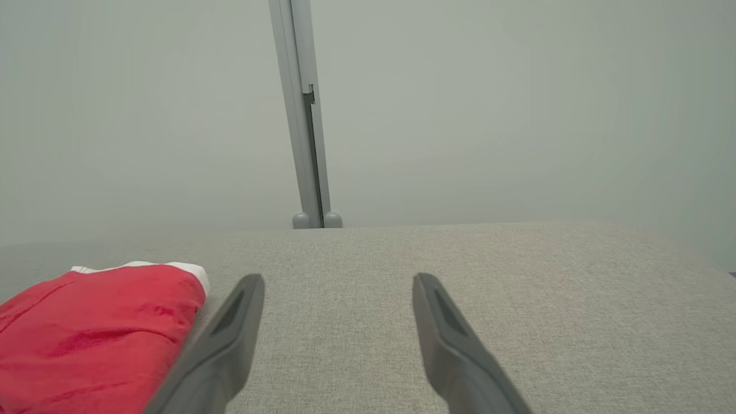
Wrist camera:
Prompt: What's the distance to the folded garment at [71, 354] from the camera position (meters)? Tell me briefly.
Response: 0.222 m.

Prompt: So how far away from us is point [612, 245] in this picture (meters)? Answer in a sentence.
Response: The depth is 0.426 m.

Prompt: What's the straight distance from point [379, 220] over to the folded garment at [71, 354] (meters)? Tell me briefly.
Response: About 0.641 m apart.

Prompt: I'd like the distance from the camera to point [229, 207]. [meters] Answer in a sentence.
Response: That's 0.821 m.

Prompt: From the viewpoint of this shot, is point [379, 220] under 1 m away?
Response: Yes.

Prompt: How far does point [458, 249] lie from the point of view of this shot (meters)? Tell me briefly.
Response: 0.420 m from the camera.

